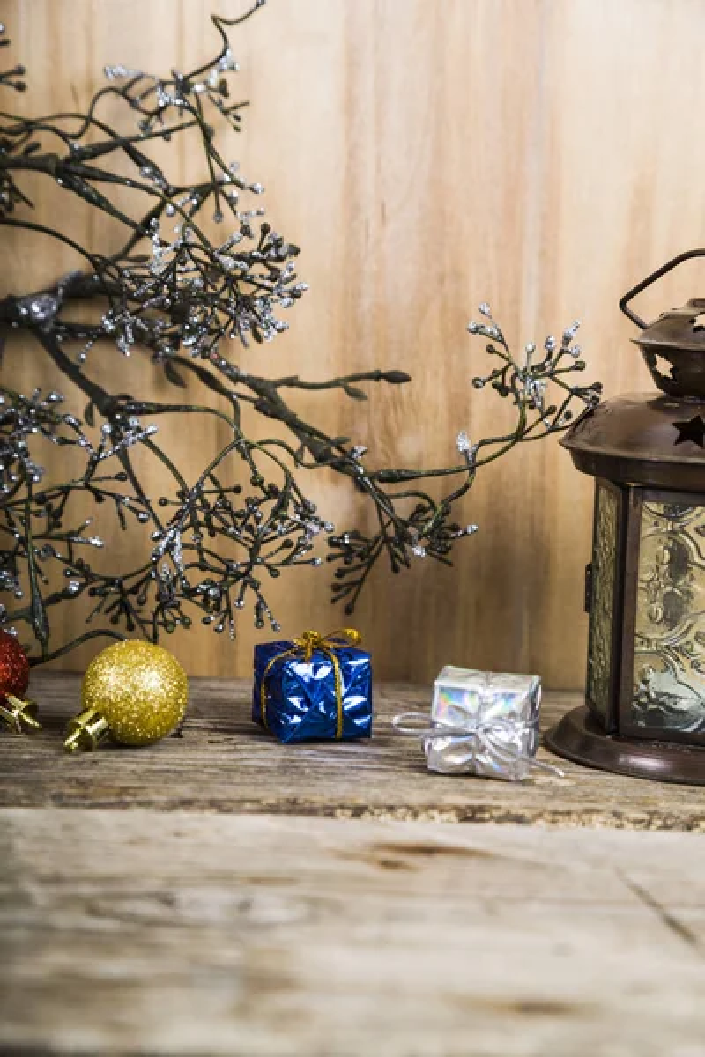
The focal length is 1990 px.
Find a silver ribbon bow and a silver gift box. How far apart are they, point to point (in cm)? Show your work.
Silver ribbon bow: pixel (474, 746), depth ≈ 46.9 cm
Silver gift box: pixel (483, 724), depth ≈ 46.8 cm
Difference across the image ≈ 0.5 cm
Depth difference = 46.9 - 46.8 = 0.1 cm
Distance = √(difference across the image² + depth difference²) = √(0.5² + 0.1²) = 0.5 cm
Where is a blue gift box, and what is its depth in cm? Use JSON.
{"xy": [312, 689], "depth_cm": 48.7}
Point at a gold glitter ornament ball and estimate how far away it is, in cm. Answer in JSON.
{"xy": [136, 691], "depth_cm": 47.8}
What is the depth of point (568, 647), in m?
0.555
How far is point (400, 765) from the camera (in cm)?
48.2
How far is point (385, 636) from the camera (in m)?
0.557
